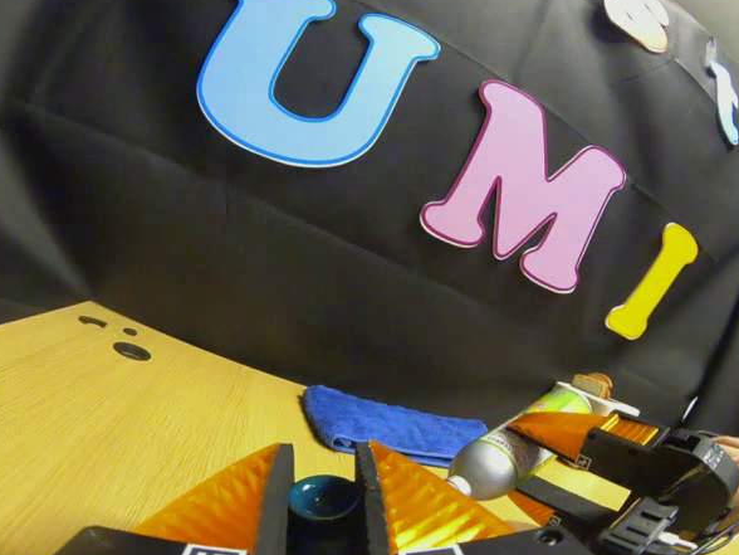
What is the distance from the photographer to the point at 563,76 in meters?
0.636

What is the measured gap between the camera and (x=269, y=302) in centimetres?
64.0

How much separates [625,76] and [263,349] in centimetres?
99.0

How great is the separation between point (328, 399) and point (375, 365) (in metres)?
0.132

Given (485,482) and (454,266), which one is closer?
(485,482)

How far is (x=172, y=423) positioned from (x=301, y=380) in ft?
1.089

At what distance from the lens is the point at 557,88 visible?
0.639 metres

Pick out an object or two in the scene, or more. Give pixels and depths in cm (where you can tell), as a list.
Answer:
- tipped bottle [497, 462]
- teacup lid [324, 509]: 10.5 cm
- towel [390, 424]: 55.2 cm

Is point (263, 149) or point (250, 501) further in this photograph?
point (263, 149)

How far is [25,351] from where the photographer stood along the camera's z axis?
0.326 metres

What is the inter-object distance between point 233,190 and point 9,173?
40.4cm

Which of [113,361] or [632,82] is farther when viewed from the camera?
[632,82]

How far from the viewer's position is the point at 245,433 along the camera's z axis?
1.365 ft

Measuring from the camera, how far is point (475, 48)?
0.595m

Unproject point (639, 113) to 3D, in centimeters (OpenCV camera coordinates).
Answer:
(60.6, -39.5, 67.4)

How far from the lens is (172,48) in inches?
18.85

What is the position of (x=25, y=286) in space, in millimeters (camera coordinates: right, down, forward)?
(-593, 24, 518)

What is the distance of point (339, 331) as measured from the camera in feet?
2.189
